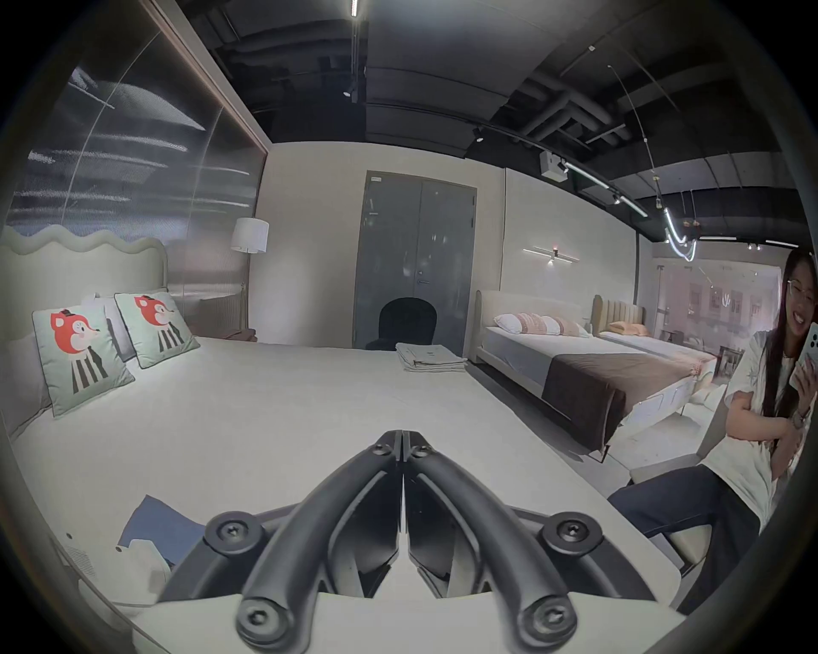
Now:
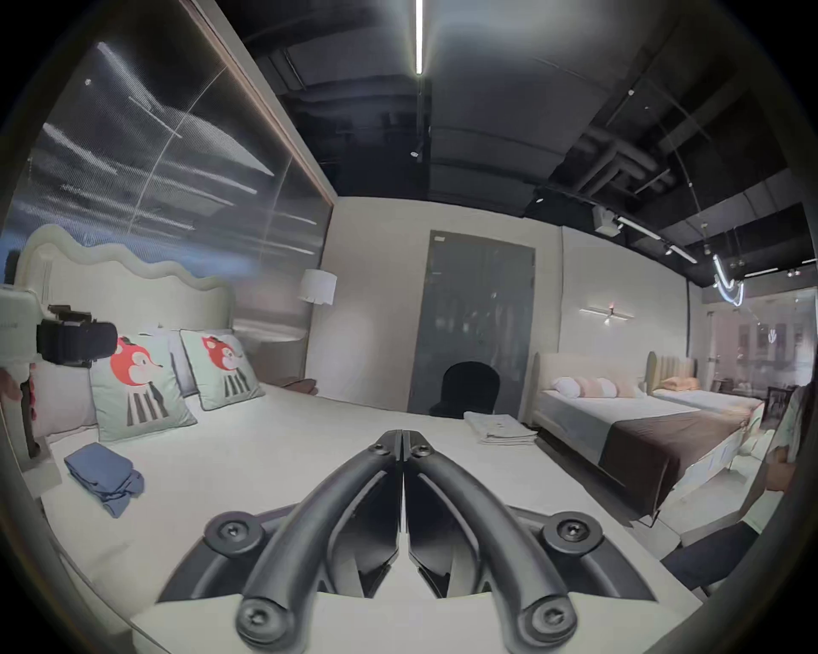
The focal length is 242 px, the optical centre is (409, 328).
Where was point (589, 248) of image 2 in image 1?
[533, 191]
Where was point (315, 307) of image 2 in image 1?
[251, 258]
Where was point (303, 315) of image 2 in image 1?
[240, 271]
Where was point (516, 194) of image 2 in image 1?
[457, 135]
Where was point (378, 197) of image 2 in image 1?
[314, 142]
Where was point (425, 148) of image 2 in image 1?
[361, 88]
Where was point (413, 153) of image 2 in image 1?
[346, 93]
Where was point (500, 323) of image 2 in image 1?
[439, 262]
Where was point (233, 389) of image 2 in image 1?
[167, 344]
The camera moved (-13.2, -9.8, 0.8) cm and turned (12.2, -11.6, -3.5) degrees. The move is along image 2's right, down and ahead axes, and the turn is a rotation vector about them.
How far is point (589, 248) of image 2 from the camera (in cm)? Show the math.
Same point in image 1: (533, 191)
Lens distortion: too large to triangulate
Depth ≈ 281.3 cm
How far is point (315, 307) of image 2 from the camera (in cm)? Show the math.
Same point in image 1: (251, 258)
Lens distortion: too large to triangulate
Depth ≈ 295.8 cm
